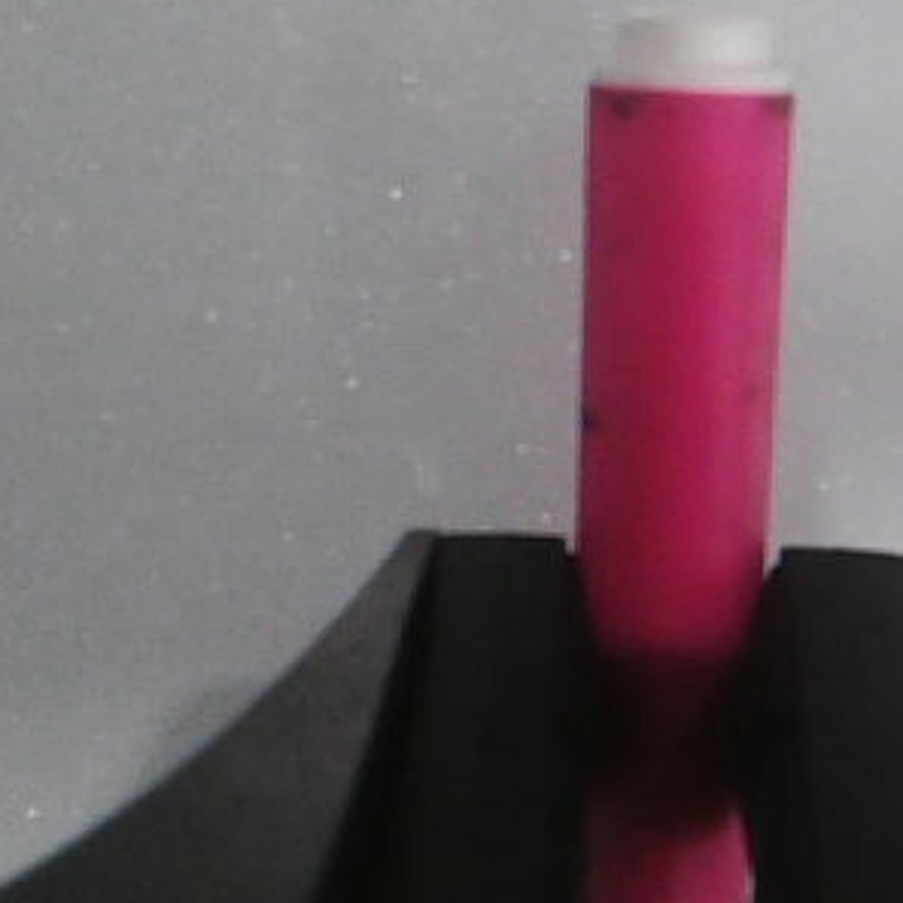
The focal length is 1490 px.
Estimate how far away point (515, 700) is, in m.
0.095
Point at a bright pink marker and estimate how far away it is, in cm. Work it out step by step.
Pixel: (688, 104)
Endpoints: (582, 567), (762, 574)
Size in the image = sqrt((762 - 582)^2 + (574 - 567)^2) = 180 px
Actual size: about 1.3 cm
Distance from the camera = focal length * actual size / size in the image = 1490 * 1.3 / 180 = 10.8 cm
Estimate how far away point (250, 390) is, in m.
0.142
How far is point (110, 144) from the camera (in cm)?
13.6
